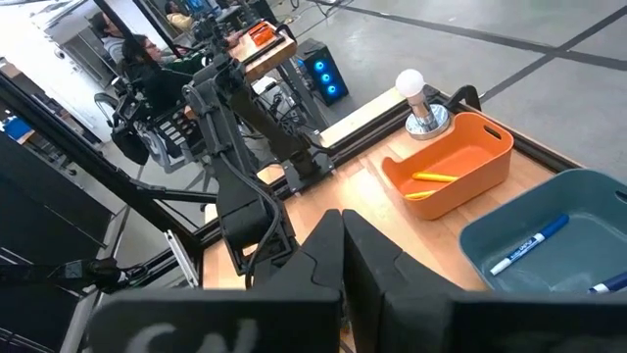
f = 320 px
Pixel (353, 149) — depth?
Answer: It's roughly 32.1 in from the lens.
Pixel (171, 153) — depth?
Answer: It's roughly 88.2 in from the lens.
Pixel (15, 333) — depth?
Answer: It's roughly 80.1 in from the lens.
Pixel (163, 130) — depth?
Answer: It's roughly 83.8 in from the lens.
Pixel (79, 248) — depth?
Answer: It's roughly 113.4 in from the lens.
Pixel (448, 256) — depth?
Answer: It's roughly 20.0 in from the lens.
